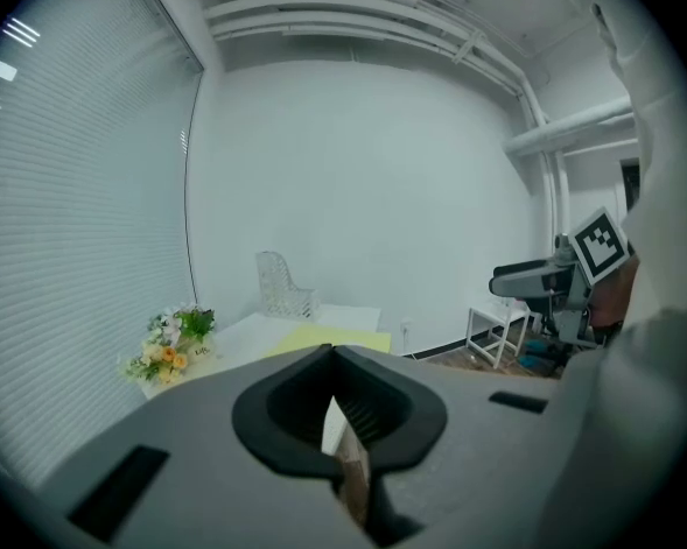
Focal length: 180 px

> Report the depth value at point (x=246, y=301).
113.0 centimetres
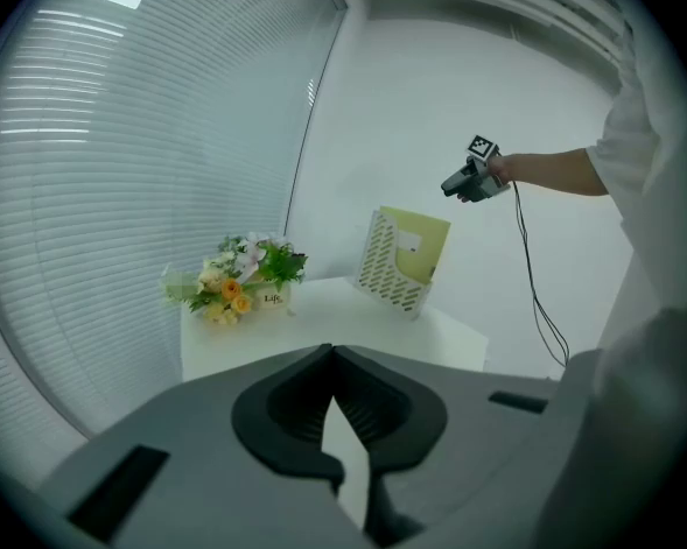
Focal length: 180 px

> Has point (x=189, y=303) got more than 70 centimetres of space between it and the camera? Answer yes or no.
No
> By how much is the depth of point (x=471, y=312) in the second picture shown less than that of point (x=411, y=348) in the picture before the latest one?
56.6 centimetres
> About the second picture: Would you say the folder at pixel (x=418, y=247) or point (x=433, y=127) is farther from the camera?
Point (x=433, y=127)
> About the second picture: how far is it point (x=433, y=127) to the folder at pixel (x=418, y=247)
73.8 centimetres
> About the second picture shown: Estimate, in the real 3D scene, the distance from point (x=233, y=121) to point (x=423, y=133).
89.9 centimetres
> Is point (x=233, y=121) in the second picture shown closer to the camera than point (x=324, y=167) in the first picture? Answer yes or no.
Yes
